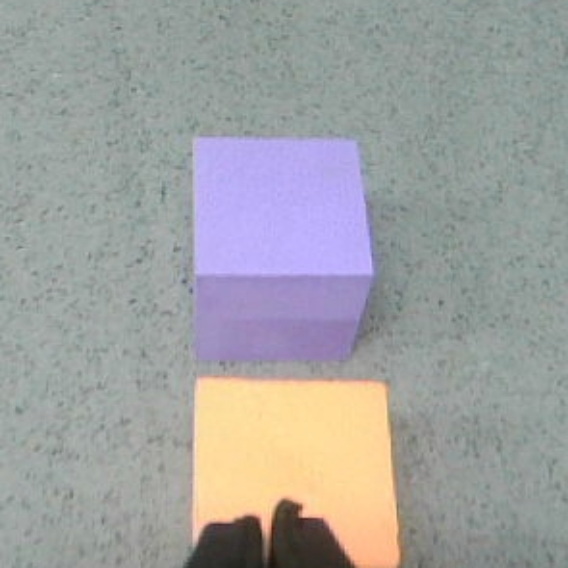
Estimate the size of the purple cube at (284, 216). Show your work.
True size ~ 8.0 cm
Edges: (284, 139), (284, 359)
Size in pixels = 359 - 139 = 220 px
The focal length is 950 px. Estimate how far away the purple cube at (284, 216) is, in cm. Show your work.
Distance = focal length * true size / size in pixels = 950 * 8.0 / 220 = 34.5 cm
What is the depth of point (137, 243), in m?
0.387
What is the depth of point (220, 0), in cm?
46.0
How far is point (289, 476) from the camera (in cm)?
27.3
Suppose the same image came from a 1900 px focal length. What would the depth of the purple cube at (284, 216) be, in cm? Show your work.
Distance = focal length * true size / size in pixels = 1900 * 8.0 / 220 = 69.1 cm
